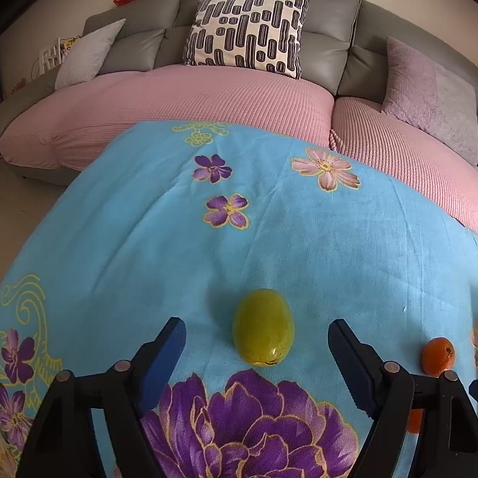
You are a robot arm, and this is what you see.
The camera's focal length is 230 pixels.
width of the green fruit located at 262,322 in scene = 3.8 cm
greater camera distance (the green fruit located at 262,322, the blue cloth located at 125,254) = the blue cloth
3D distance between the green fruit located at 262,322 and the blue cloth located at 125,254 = 12.1 cm
